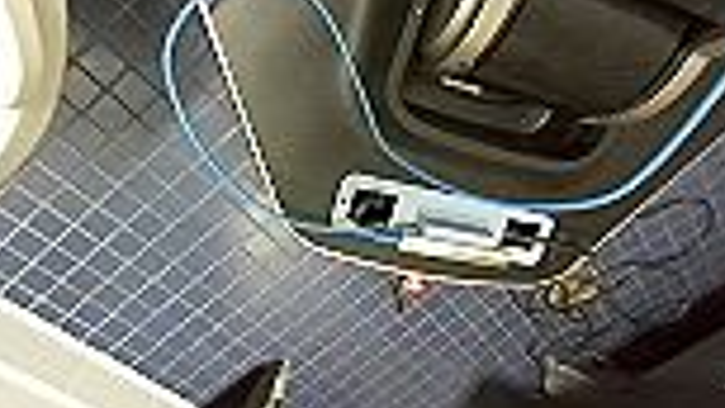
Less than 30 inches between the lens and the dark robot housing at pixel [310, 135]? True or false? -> True.
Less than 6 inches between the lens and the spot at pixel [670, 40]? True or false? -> False.
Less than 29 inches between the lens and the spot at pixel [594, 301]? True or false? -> False.
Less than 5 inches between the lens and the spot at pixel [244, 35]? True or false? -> False.
